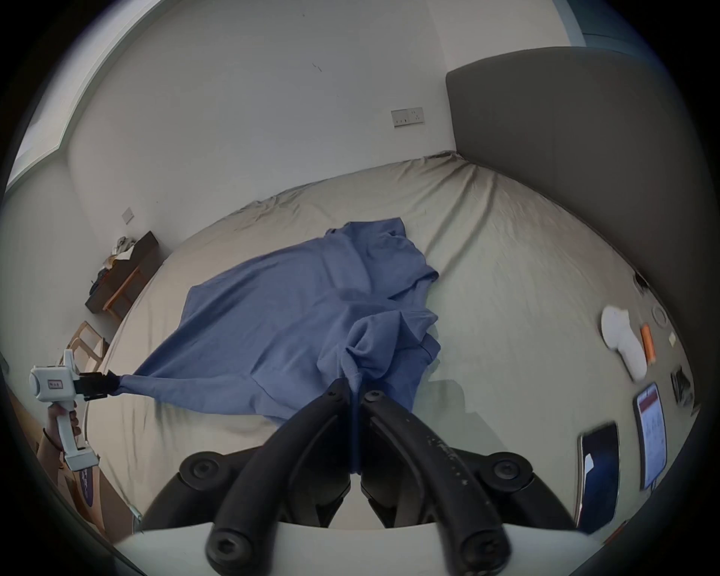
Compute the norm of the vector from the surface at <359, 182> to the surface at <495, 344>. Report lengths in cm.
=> About 86.8 cm.
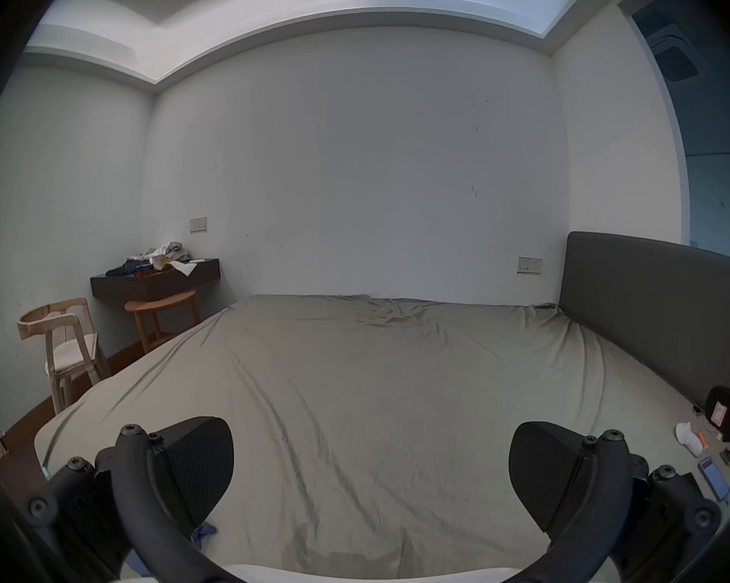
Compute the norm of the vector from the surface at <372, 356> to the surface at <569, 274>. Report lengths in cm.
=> About 128.3 cm.
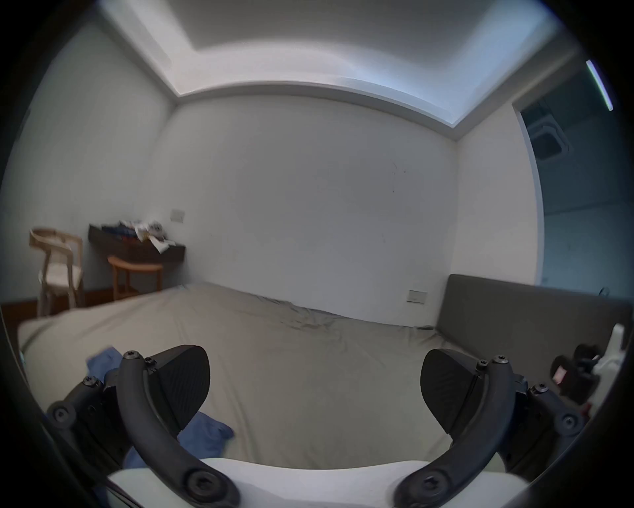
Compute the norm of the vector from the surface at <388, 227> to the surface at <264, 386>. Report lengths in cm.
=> About 128.7 cm.
